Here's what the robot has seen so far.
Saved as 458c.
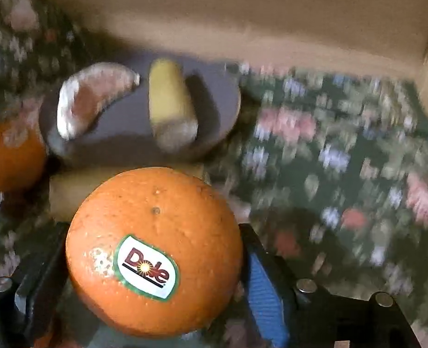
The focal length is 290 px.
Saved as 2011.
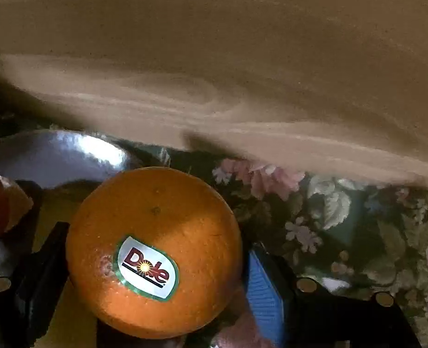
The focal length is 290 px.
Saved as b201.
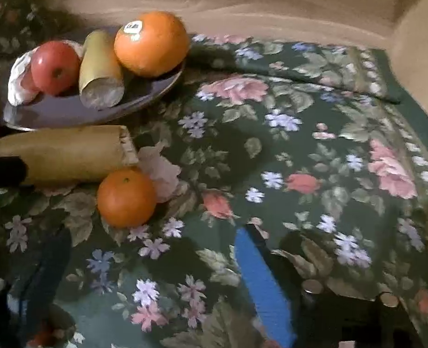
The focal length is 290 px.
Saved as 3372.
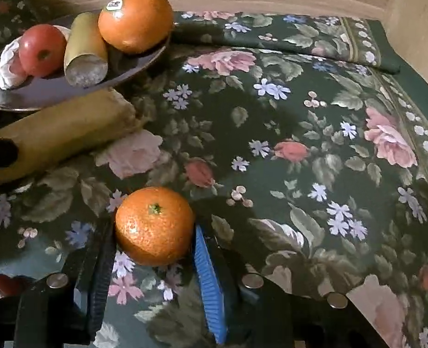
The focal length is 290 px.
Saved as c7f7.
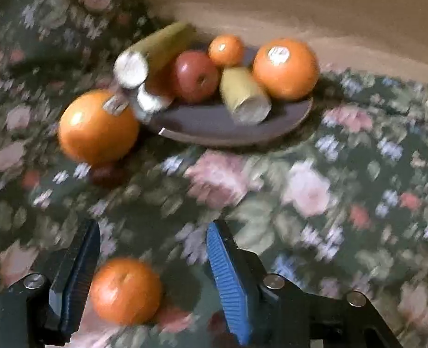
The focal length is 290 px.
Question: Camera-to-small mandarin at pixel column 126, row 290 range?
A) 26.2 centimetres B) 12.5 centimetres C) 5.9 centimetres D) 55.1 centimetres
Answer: B

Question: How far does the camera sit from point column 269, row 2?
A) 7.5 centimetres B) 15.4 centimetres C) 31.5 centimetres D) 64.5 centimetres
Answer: C

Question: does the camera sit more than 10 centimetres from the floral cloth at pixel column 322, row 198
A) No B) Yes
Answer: B

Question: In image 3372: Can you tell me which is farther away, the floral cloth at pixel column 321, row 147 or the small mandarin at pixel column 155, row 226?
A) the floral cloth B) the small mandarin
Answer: A

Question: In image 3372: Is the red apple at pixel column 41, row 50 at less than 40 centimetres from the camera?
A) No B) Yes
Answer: B

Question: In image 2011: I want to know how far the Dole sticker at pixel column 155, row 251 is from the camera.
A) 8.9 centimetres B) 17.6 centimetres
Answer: A

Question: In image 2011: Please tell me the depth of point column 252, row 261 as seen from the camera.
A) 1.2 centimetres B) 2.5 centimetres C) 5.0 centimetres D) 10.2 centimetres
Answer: D

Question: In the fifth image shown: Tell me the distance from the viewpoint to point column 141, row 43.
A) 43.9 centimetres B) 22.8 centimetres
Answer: B

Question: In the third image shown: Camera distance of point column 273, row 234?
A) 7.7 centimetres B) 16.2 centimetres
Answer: B

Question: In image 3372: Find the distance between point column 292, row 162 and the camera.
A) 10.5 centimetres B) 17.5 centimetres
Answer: B

